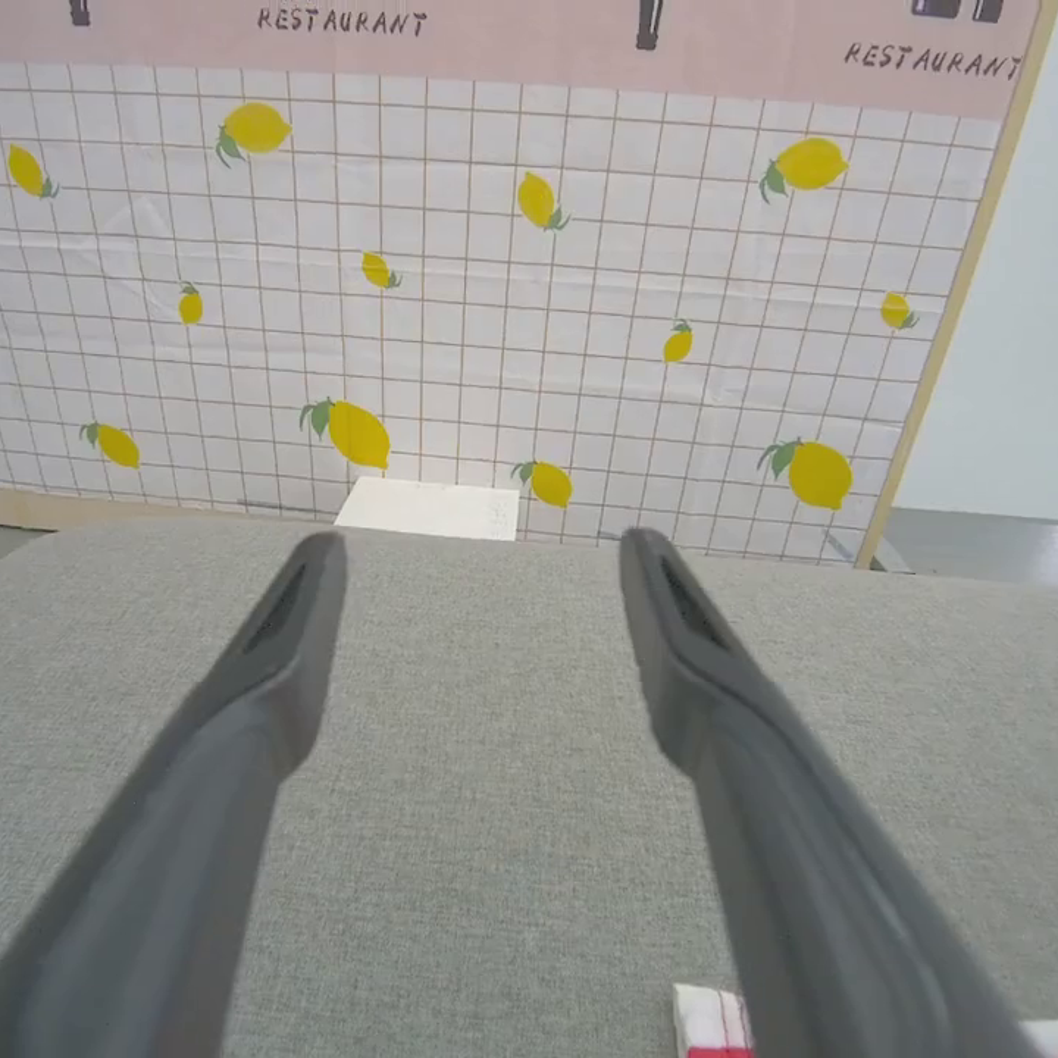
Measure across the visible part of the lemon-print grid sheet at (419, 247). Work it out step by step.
Actual span ~ 46.0 cm
Opposite edges: (401, 475), (433, 79)
Span in the image = sqrt((433 - 401)**2 + (475 - 79)**2) = 397 px
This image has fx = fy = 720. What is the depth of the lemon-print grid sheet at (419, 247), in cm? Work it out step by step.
Depth = focal length * actual span / span in the image = 720 * 46.0 / 397 = 83.4 cm
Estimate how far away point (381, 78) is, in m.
0.74
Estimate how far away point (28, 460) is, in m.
1.02
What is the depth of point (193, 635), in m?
0.35
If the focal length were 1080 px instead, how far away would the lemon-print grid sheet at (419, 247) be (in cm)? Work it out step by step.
Depth = focal length * actual span / span in the image = 1080 * 46.0 / 397 = 125.1 cm
